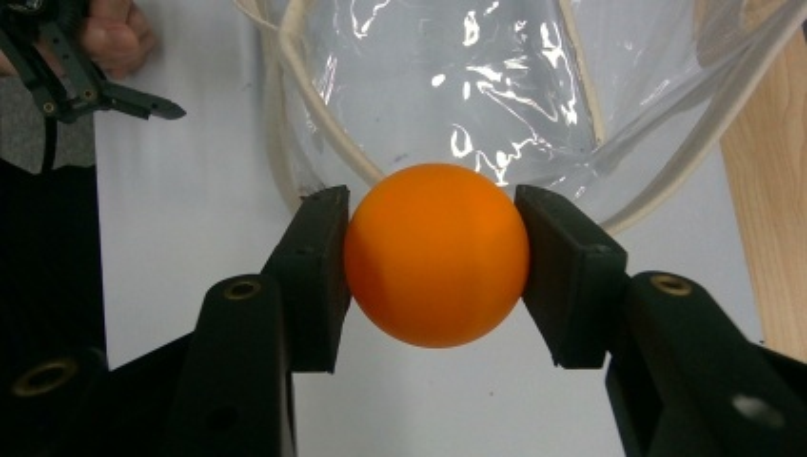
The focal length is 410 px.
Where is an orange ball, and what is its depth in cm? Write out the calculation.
Pixel: (434, 238)
Opposite edges: (436, 164), (436, 347)
Span in pixels = 347 - 164 = 183 px
Actual span ≈ 4.3 cm
Depth = focal length * actual span / span in pixels = 410 * 4.3 / 183 = 9.6 cm
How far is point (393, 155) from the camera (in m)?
0.32
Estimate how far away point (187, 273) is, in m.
0.32
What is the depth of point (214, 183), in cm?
32.7
